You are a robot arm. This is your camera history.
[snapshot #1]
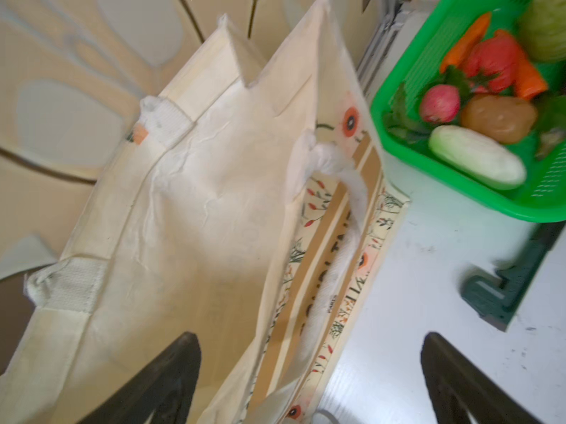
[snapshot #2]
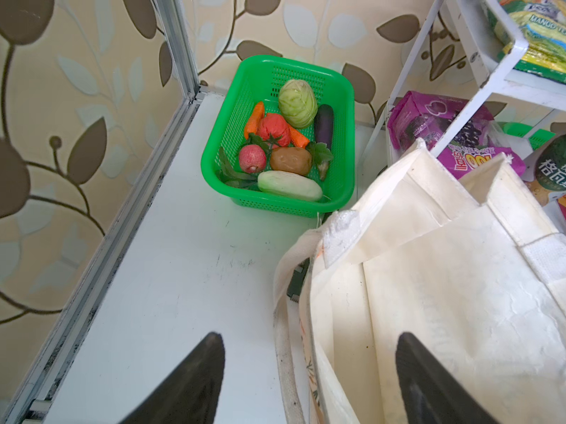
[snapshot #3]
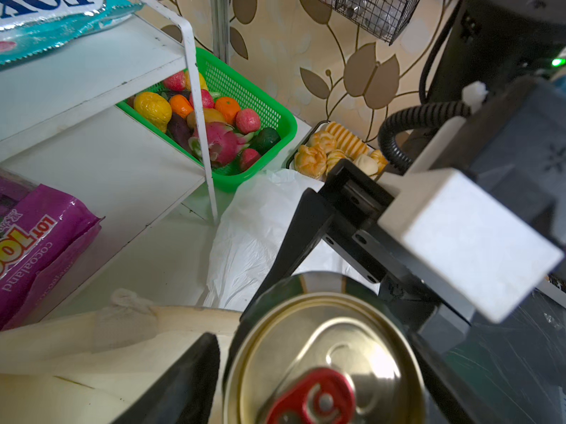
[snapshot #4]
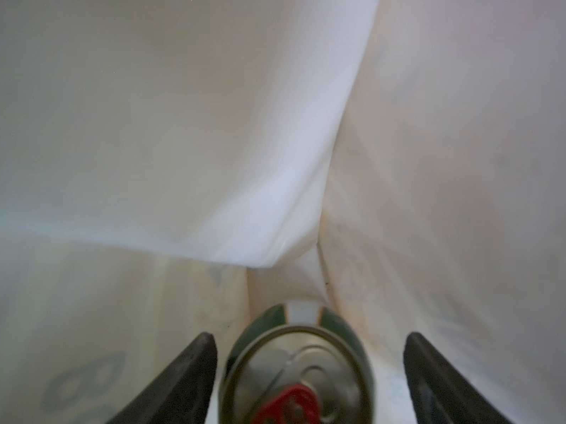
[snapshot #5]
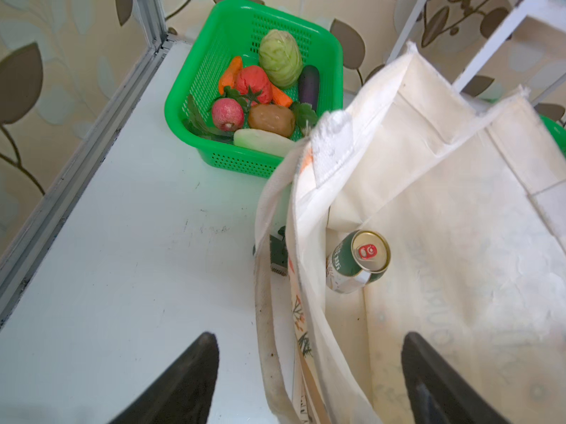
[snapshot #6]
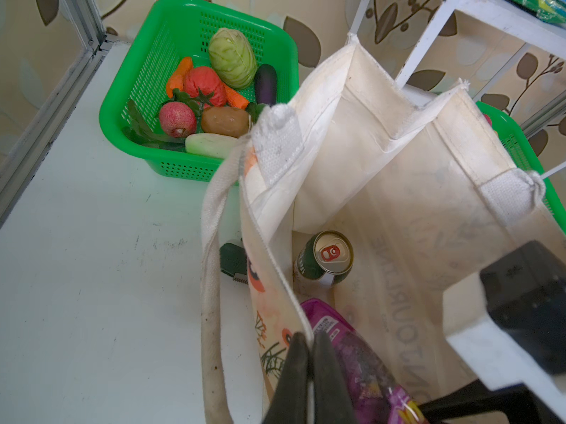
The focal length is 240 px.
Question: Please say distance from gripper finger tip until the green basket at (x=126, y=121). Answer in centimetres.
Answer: 38 centimeters

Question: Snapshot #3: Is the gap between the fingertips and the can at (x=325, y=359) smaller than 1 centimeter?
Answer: Nope

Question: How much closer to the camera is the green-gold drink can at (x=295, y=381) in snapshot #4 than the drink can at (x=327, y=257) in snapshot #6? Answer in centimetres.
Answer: 20 centimeters

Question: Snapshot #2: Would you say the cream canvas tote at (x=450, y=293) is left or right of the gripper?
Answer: Right

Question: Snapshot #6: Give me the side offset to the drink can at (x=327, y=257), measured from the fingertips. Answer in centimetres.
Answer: 2 centimeters right

